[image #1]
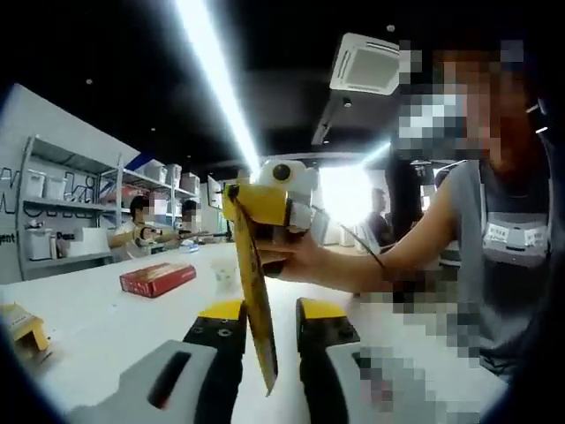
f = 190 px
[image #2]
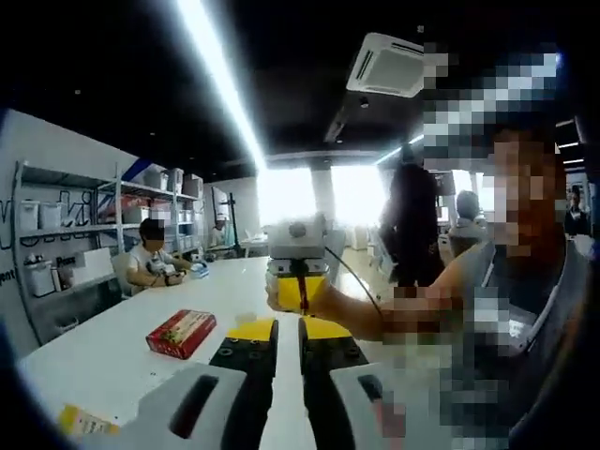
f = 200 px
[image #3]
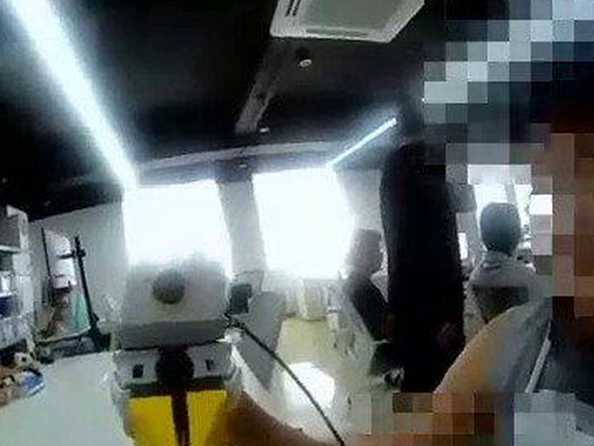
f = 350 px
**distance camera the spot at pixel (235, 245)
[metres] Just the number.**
5.12

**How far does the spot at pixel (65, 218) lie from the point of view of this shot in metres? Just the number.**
4.56

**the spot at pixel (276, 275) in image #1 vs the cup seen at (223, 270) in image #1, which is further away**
cup seen at (223, 270) in image #1

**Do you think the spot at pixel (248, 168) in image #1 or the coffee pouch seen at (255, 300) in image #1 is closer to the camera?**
coffee pouch seen at (255, 300) in image #1

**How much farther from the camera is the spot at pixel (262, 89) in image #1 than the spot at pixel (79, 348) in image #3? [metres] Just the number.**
0.48

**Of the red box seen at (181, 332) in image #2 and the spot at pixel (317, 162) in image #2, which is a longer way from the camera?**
spot at pixel (317, 162) in image #2

